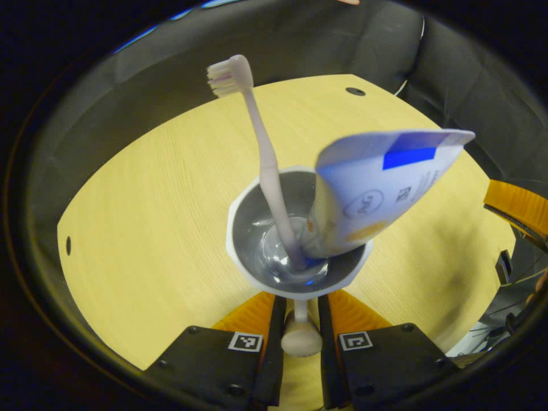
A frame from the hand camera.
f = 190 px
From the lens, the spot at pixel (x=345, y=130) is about twenty-seven centimetres away.
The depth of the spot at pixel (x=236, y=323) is eight centimetres.
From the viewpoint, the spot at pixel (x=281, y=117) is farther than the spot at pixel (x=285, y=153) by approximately four centimetres.
